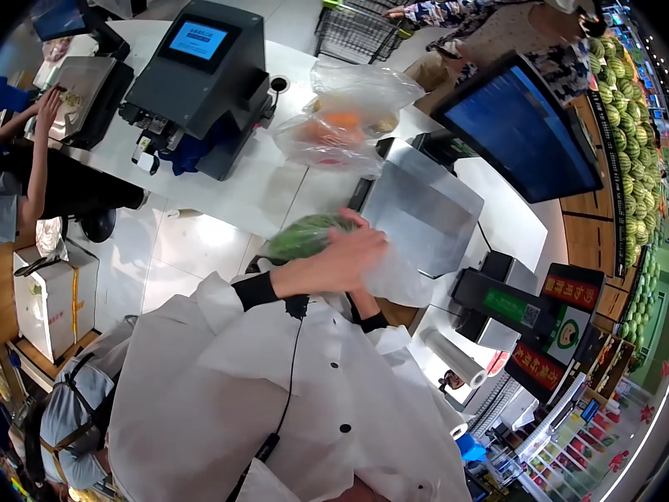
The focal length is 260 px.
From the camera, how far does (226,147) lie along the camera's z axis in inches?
23.72

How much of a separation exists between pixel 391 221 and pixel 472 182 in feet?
1.557

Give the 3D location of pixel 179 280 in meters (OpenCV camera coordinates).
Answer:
(-0.937, 0.175, 1.348)

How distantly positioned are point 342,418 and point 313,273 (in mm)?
218

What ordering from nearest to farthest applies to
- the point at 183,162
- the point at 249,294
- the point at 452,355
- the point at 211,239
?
1. the point at 249,294
2. the point at 183,162
3. the point at 452,355
4. the point at 211,239

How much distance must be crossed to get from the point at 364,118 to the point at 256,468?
0.743 metres

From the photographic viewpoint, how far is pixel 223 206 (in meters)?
0.686

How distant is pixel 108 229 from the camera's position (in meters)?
1.181

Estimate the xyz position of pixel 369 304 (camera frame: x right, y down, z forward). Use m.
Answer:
(0.067, 0.102, 0.479)

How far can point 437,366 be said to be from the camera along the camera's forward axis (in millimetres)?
1000

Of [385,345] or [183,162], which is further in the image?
[183,162]

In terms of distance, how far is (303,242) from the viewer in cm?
49.3

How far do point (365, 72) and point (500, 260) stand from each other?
0.823 meters

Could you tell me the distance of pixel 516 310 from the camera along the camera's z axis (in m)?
0.613

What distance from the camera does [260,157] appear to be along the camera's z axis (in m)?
0.691

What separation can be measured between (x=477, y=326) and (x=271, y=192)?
0.868 metres

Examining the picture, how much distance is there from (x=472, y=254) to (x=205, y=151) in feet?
3.212

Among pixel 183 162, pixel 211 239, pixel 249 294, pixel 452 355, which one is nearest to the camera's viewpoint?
pixel 249 294

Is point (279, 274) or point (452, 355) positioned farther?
point (452, 355)

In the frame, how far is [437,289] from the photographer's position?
89.0 cm

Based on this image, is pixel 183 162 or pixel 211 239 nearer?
pixel 183 162

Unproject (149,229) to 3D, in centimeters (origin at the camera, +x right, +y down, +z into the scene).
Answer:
(-114.5, -13.9, 129.1)

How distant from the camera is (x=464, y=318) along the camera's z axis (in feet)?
2.979
